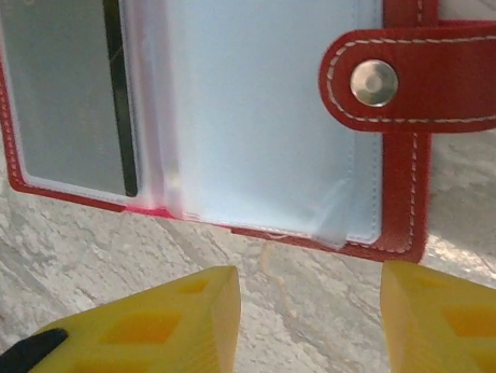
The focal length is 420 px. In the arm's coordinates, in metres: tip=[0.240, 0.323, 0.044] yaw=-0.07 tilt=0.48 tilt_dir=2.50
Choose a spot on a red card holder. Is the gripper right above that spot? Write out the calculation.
Red card holder: pixel (447, 65)
Spot straight below the gripper: (340, 245)
Gap right in the image ≈ 0.026 m
Gap up in the image ≈ 0.048 m
Image right, in the arm's axes = (cos(yaw), sin(yaw)) = (cos(-0.07), sin(-0.07)) = (0.998, -0.070)
Image up, in the arm's axes = (-sin(yaw), cos(yaw)) = (0.070, 0.998)
Move = gap right × image right + gap up × image up = 0.026 × (0.998, -0.070) + 0.048 × (0.070, 0.998) = (0.029, 0.046) m
New position = tip + move = (0.240, 0.323) + (0.029, 0.046) = (0.269, 0.369) m
Length of the move = √(0.029² + 0.046²) = 0.054 m
Lined up (within 0.02 m)? 0.054 ≥ 0.02, so no
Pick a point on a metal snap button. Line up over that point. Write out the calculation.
Metal snap button: pixel (374, 80)
Spot straight below the gripper: (340, 245)
Gap right in the image ≈ 0.012 m
Gap up in the image ≈ 0.045 m
Image right, in the arm's axes = (cos(yaw), sin(yaw)) = (cos(-0.07), sin(-0.07)) = (0.998, -0.070)
Image up, in the arm's axes = (-sin(yaw), cos(yaw)) = (0.070, 0.998)
Move = gap right × image right + gap up × image up = 0.012 × (0.998, -0.070) + 0.045 × (0.070, 0.998) = (0.015, 0.044) m
New position = tip + move = (0.240, 0.323) + (0.015, 0.044) = (0.255, 0.367) m
Length of the move = √(0.015² + 0.044²) = 0.046 m
Lined up before moving (within 0.02 m)? 0.046 ≥ 0.02, so no
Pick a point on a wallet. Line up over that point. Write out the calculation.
Wallet: pixel (222, 49)
Spot straight below the gripper: (340, 245)
Gap right in the image ≈ -0.035 m
Gap up in the image ≈ 0.052 m
Image right, in the arm's axes = (cos(yaw), sin(yaw)) = (cos(-0.07), sin(-0.07)) = (0.998, -0.070)
Image up, in the arm's axes = (-sin(yaw), cos(yaw)) = (0.070, 0.998)
Move = gap right × image right + gap up × image up = -0.035 × (0.998, -0.070) + 0.052 × (0.070, 0.998) = (-0.031, 0.054) m
New position = tip + move = (0.240, 0.323) + (-0.031, 0.054) = (0.209, 0.377) m
Length of the move = √((-0.031)² + 0.054²) = 0.062 m
Lined up before moving (within 0.02 m)? 0.062 ≥ 0.02, so no
